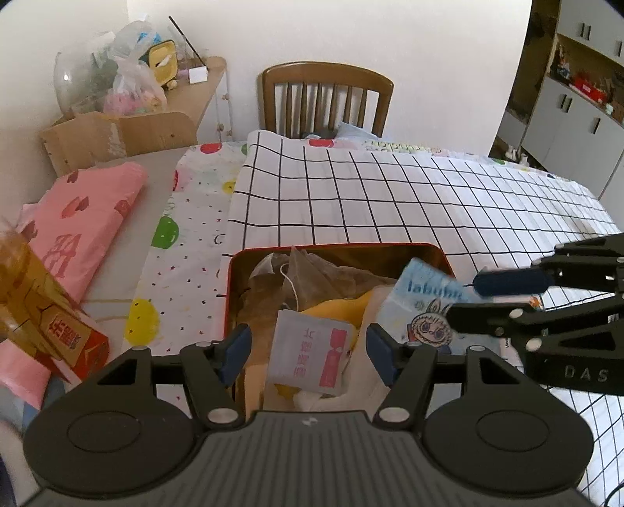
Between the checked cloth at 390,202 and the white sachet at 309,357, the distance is 263 millimeters.
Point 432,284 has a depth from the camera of 194 millimeters.
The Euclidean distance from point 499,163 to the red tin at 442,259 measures 445 millimeters.
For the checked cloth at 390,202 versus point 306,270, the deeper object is the checked cloth at 390,202.
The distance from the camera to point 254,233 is 321 millimeters.
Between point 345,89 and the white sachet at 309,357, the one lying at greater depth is point 345,89.
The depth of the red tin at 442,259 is 236 millimeters.
